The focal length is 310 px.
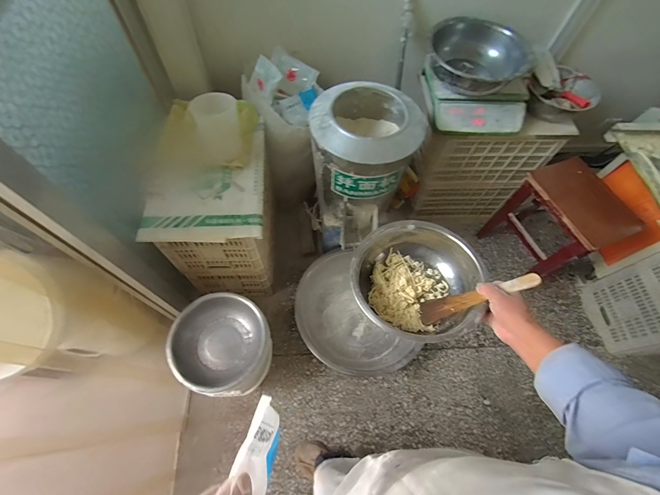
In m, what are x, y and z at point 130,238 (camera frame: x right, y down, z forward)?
(-0.585, -0.025, 0.894)

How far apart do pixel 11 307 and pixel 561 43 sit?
2.02 m

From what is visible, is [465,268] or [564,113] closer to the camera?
[465,268]

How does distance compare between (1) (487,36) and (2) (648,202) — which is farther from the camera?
(2) (648,202)

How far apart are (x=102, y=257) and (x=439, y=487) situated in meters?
0.81

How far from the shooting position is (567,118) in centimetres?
115.6

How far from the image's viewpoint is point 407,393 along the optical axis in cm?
127.6

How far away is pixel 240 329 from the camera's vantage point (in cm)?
105.9

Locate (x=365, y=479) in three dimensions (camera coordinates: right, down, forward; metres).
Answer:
(0.066, 0.438, 0.571)

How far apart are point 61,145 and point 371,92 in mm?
884

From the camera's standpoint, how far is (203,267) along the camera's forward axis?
112.7cm

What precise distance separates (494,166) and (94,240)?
144.3cm

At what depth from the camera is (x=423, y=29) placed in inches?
44.92

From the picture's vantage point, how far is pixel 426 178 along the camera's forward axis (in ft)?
4.76

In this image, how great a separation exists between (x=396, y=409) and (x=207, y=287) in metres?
0.94

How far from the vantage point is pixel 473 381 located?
4.341 ft

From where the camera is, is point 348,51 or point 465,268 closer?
point 465,268

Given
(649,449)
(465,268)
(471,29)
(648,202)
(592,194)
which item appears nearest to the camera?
(649,449)

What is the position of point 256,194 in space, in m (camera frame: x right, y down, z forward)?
(-0.236, -0.167, 0.985)

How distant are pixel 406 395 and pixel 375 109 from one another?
3.735 feet

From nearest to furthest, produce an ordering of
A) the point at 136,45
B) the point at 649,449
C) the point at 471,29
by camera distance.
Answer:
the point at 649,449 → the point at 136,45 → the point at 471,29

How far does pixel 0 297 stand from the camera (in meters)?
0.84

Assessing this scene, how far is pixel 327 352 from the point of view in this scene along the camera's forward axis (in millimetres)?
1309
